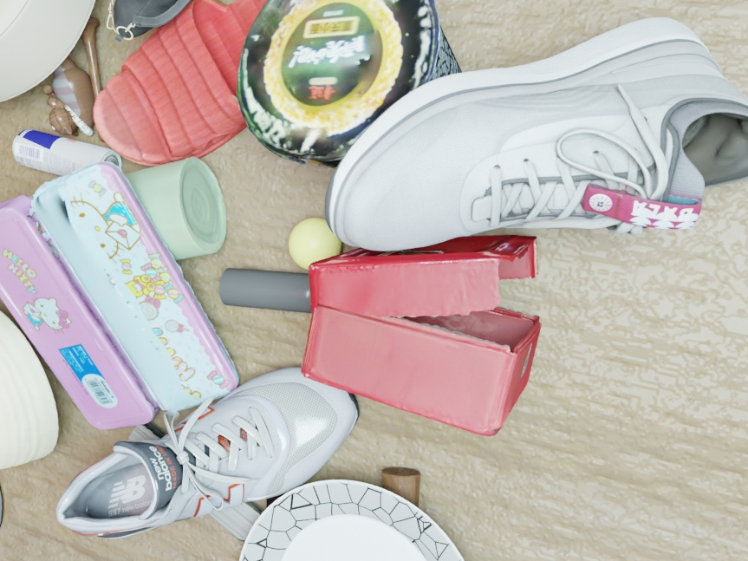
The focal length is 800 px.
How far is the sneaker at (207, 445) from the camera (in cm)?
58.2
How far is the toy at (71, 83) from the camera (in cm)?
66.8
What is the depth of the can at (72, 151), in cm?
67.9
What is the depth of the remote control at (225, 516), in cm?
66.1
